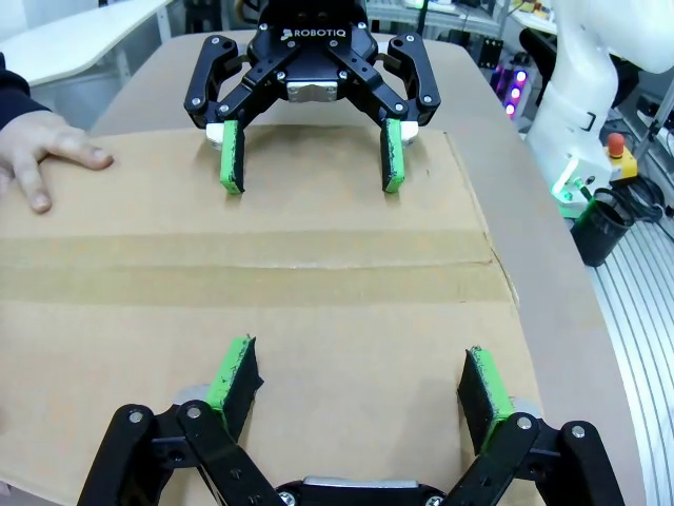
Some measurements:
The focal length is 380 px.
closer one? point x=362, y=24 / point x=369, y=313 Point x=369, y=313.
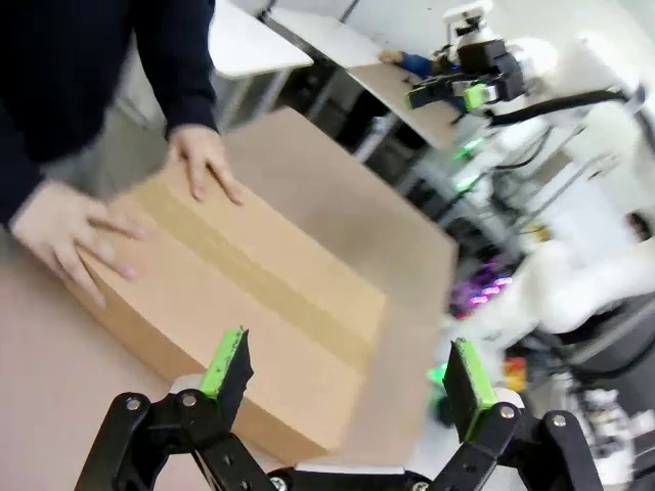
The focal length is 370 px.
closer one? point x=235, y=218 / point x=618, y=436 Point x=235, y=218.
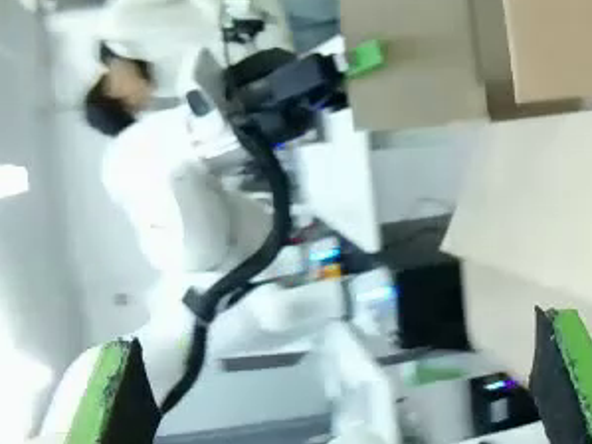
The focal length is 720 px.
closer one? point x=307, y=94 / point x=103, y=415 Point x=103, y=415.
